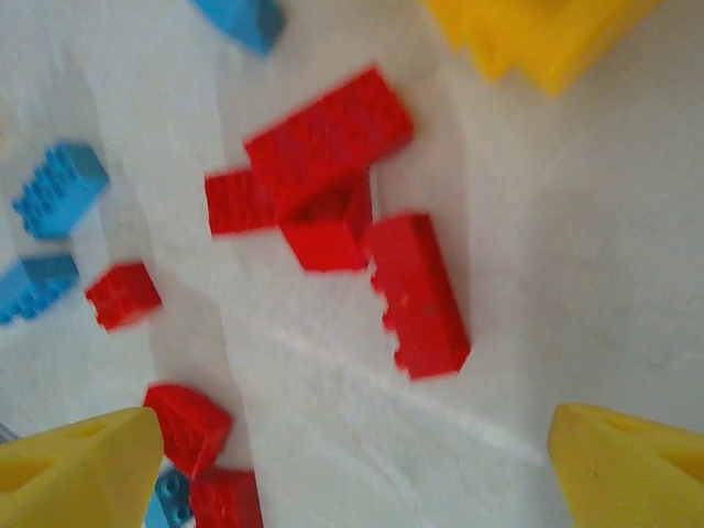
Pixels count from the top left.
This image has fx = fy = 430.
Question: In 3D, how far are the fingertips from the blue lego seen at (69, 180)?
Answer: 248mm

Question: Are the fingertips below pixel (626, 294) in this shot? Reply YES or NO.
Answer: YES

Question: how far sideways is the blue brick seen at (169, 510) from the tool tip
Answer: Left: 100mm

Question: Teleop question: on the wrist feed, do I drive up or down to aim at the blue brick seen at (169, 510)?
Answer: Down

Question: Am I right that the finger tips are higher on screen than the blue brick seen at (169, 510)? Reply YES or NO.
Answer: YES

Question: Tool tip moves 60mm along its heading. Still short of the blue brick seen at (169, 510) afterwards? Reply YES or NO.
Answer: YES

